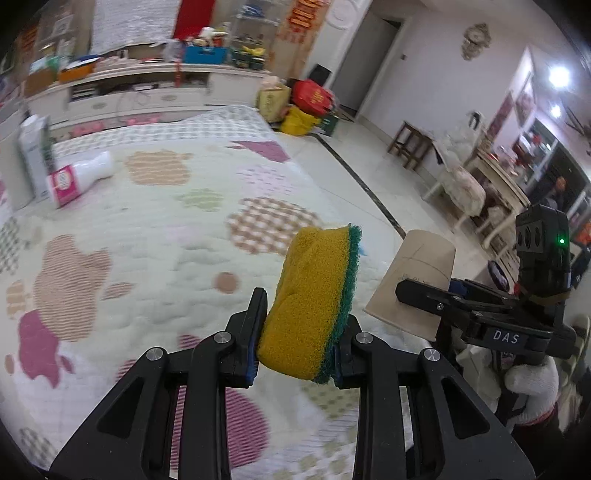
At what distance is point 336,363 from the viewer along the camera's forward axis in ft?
0.23

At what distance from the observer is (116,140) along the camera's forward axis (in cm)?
31.3

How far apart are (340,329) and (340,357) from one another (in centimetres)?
1.1

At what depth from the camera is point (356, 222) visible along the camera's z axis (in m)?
1.27

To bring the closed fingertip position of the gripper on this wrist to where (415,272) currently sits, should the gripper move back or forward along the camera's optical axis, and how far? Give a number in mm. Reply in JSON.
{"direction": "forward", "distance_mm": 40}

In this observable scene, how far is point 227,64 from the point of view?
4.001 ft

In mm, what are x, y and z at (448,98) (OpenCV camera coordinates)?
(1855, -1702, 1813)

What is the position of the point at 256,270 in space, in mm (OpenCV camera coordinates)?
(-40, 31, 248)

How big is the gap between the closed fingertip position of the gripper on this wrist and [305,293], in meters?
0.05

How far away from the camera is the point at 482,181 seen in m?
2.57

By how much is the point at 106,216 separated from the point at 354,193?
1.46 meters

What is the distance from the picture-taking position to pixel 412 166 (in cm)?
244.8

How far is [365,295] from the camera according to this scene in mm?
272

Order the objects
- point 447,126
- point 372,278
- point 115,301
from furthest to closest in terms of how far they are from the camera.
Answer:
point 447,126
point 372,278
point 115,301

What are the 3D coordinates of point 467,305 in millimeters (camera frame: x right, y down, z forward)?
(114, 42, 112)

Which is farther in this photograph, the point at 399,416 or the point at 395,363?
the point at 395,363

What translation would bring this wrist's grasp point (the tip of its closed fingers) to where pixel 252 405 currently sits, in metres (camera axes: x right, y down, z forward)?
(-0.034, 0.104, 0.023)

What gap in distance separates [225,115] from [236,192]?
0.32 meters

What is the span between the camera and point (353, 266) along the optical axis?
89 millimetres

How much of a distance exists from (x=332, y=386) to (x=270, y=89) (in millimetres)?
1903

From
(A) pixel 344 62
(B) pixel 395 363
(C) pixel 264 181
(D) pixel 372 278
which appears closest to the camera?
(B) pixel 395 363

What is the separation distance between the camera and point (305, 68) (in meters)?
1.74

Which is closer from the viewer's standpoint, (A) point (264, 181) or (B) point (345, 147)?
(A) point (264, 181)

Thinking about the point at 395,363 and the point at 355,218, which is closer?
the point at 395,363

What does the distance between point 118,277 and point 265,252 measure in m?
0.17

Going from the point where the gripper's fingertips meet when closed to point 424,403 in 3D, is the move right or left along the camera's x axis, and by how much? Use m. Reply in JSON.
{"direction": "right", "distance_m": 0.041}

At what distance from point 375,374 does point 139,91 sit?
1.80 metres
